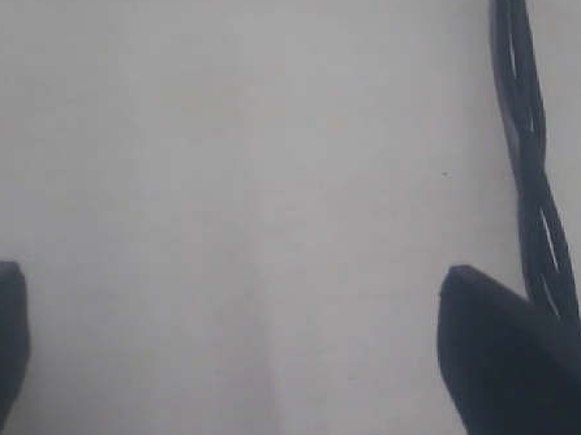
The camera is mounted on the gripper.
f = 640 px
Measure how far pixel x=523, y=69 and pixel x=183, y=11 are from each other. Measure in cm. Digits only.
19.1

Determine the distance from pixel x=170, y=141 to pixel x=132, y=358. Measure in cm. Digits only.
9.4

How far back from the lens is pixel x=183, y=11 in cm? Digits only.
30.3

Determine whether pixel x=523, y=69 is positioned farther from the camera than pixel x=170, y=141.
yes

Report the depth value at pixel x=132, y=358. Measure in cm. Digits only.
25.4

Which one is closer to the lens, pixel x=457, y=5 or pixel x=270, y=25, in this image?
pixel x=270, y=25

Distance from pixel x=270, y=25 to pixel x=457, y=5 in cm? Digits only.
11.9

